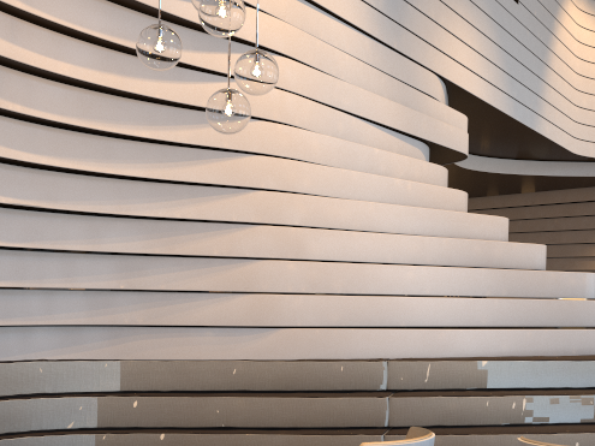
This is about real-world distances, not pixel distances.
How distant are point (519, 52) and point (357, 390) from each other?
5192 mm

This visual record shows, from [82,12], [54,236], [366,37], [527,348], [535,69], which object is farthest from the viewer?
[535,69]

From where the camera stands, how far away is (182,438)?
5.27 m

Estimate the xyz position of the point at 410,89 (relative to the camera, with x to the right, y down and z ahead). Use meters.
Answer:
(0.78, -0.91, 7.40)

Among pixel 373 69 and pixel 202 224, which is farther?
pixel 373 69

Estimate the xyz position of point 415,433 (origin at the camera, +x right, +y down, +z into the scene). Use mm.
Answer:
(455, 811, 4027)

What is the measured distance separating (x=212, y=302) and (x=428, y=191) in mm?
1950

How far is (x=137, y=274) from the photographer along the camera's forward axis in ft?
17.5

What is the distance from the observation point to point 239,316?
18.1 ft

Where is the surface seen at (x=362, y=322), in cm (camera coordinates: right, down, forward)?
(36, 55, 585)

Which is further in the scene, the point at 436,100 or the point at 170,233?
the point at 436,100

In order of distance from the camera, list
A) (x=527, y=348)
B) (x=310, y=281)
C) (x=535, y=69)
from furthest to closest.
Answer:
1. (x=535, y=69)
2. (x=527, y=348)
3. (x=310, y=281)

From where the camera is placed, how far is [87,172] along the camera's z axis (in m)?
5.03

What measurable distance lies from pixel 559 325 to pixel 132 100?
10.2ft

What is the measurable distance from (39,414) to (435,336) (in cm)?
223

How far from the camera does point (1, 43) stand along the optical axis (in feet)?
13.8

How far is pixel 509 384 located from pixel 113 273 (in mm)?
2313

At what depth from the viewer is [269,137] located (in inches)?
221

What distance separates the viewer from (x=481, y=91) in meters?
8.85

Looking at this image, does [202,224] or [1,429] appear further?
[202,224]

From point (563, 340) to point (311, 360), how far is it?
1.74 metres

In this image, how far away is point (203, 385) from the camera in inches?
215

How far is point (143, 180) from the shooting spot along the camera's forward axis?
5363 mm
